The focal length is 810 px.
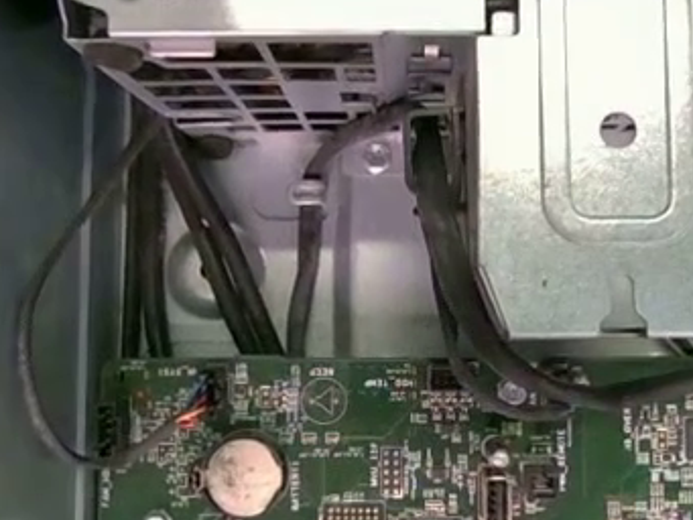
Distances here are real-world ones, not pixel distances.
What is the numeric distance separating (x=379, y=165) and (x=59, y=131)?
85 millimetres

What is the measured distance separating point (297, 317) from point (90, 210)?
64 mm

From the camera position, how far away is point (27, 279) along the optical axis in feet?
0.612

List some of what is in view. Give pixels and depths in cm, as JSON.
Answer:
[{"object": "metal drive cage", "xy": [612, 74], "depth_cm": 13.6}, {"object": "coin battery", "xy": [248, 470], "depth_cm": 21.2}]

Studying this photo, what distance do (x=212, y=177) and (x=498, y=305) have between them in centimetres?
12.8

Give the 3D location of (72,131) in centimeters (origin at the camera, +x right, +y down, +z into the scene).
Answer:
(-7.0, -3.3, 21.0)

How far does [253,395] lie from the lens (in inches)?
8.65

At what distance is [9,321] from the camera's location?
17.8 centimetres

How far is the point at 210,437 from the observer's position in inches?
8.65

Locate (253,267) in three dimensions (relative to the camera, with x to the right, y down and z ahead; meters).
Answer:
(-0.027, 0.002, 0.237)

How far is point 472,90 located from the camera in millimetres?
142

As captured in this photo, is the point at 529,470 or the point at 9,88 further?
the point at 529,470

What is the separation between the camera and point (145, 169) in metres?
0.238

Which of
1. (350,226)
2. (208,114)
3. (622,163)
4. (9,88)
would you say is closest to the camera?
(622,163)

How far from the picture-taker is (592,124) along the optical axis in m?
0.136

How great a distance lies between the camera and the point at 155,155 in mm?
238

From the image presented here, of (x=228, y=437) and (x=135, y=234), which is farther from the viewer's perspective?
(x=135, y=234)

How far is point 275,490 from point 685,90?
0.140 meters
